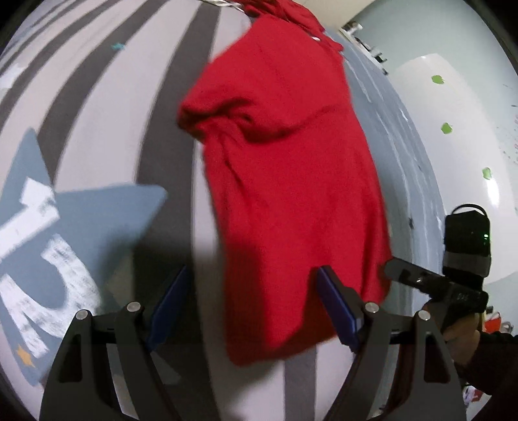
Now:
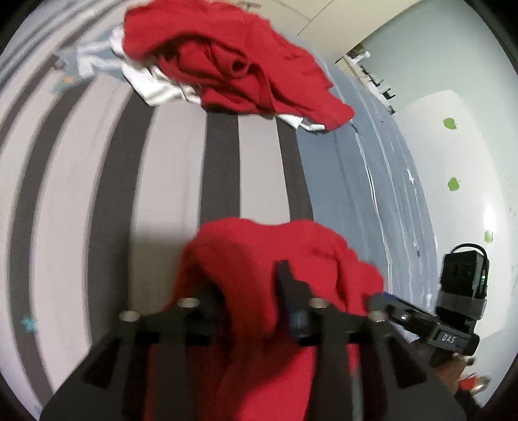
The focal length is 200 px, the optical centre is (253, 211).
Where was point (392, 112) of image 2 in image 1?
[385, 73]
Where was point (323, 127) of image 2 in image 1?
[320, 40]
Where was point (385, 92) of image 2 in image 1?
[377, 56]
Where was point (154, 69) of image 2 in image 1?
out of view
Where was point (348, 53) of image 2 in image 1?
[343, 27]
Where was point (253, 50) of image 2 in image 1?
out of view
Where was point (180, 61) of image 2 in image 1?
out of view
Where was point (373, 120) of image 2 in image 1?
[362, 63]
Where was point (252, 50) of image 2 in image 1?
out of view
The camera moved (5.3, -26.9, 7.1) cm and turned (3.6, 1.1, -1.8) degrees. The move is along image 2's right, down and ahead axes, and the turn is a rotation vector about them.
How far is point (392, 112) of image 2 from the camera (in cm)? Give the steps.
Same point in image 1: (385, 73)
Lens distortion: too large to triangulate
Estimated depth ≈ 99.5 cm
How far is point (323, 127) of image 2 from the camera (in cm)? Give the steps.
Same point in image 1: (320, 40)
Lens distortion: too large to triangulate
Estimated depth ≈ 30.5 cm
